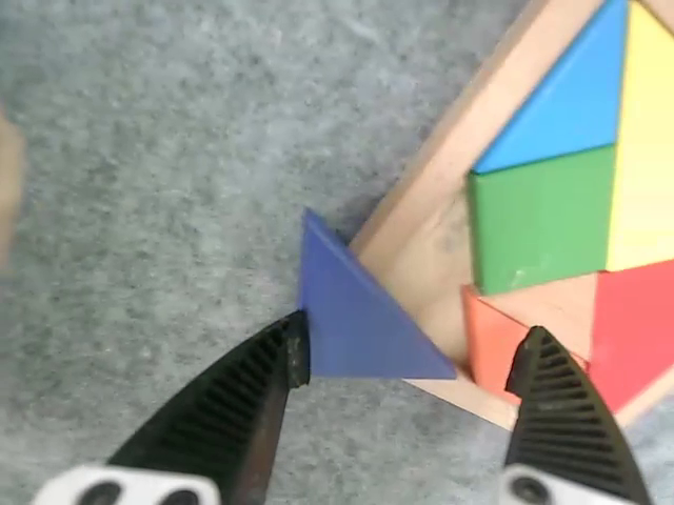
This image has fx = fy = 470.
Operator: Give me the depth of the dark blue triangle located at (354,315). Use mm. Return JSON.
Robot: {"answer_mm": 126}
Operator: Estimate the true distance between the spot at (88,75) and the spot at (381,331). Use mm. Return JSON.
Robot: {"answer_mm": 92}
Operator: Could you estimate how far the spot at (254,328) is from the camera? Use mm. Return JSON.
Robot: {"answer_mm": 143}
Operator: I need the actual distance from the dark blue triangle located at (354,315) to the spot at (330,386), not the on-screen one. Use mm. Return JSON.
Robot: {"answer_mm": 43}
Operator: Give the 3D distance separating the spot at (254,328) and the spot at (542,416). Use mm. Return JSON.
Robot: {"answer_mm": 84}
